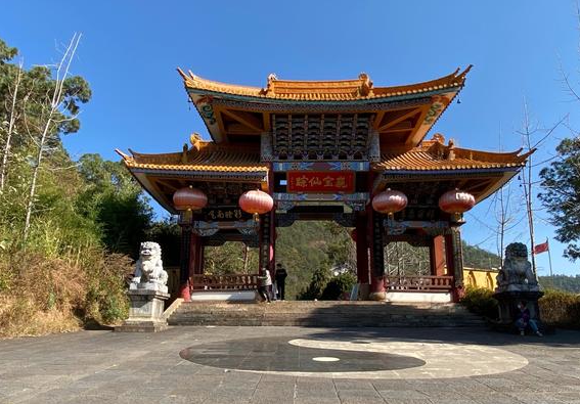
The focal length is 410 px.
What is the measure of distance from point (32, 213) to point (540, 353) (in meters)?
12.3

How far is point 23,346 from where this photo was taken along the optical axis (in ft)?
21.6

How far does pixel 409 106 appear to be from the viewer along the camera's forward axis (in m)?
13.4

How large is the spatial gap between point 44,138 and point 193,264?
568cm

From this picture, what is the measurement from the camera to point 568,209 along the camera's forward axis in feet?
65.4

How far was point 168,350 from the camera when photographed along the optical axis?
20.3 feet

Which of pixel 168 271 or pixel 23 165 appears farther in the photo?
pixel 168 271

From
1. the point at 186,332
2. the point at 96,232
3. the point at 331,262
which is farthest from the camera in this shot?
the point at 331,262

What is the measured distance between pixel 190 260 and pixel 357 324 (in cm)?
601

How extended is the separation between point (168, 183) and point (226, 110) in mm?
3148

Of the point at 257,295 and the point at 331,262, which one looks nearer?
the point at 257,295

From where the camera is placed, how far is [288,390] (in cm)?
362

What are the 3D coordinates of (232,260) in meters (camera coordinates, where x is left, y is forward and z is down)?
(3.78, 26.92, 3.86)

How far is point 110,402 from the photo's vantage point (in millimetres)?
3187

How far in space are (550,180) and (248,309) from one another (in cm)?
1836

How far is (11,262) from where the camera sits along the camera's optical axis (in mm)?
8955

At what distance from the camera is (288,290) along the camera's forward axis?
52542 millimetres

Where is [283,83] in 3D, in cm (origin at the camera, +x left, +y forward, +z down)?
(23, 1566, -453)

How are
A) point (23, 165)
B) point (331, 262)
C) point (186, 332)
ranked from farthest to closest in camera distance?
point (331, 262) > point (23, 165) > point (186, 332)

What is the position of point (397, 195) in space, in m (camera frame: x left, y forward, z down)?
(-3.30, 12.50, -0.19)

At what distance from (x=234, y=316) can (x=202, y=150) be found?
6792mm

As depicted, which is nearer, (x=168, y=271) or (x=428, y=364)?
(x=428, y=364)

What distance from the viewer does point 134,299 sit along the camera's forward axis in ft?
31.1
